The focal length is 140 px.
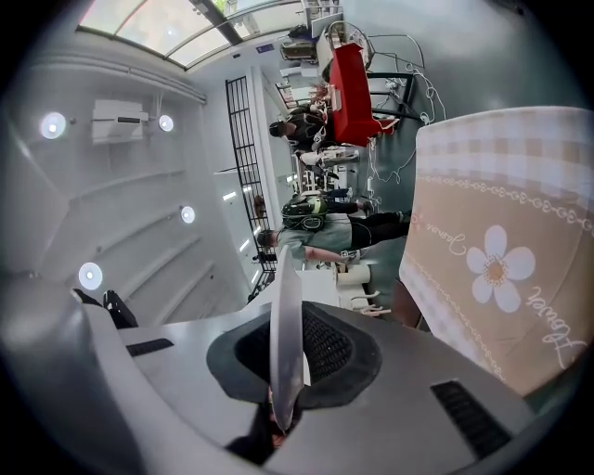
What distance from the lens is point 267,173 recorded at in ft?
14.22

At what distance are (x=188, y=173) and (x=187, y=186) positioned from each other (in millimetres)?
555

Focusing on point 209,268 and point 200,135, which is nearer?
point 200,135

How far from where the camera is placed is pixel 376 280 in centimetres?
230.8

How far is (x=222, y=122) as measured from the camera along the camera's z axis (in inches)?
154.63

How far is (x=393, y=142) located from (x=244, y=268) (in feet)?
25.47

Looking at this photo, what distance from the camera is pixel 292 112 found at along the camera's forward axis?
4.676 ft

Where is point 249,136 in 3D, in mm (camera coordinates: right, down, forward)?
(-1663, -3262, 4039)

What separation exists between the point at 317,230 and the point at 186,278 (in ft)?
20.21

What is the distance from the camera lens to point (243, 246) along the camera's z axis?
7.36 m

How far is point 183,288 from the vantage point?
4.48 metres

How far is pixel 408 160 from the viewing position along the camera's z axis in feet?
3.78

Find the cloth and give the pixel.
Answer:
(500,261)

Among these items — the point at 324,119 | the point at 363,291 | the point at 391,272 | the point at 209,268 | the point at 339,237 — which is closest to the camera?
the point at 339,237

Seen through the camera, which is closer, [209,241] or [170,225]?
[170,225]

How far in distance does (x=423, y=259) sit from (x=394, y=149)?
5.367ft

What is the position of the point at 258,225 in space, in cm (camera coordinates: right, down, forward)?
(-167.6, -32.8, 572.6)

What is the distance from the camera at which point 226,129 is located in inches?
160.16
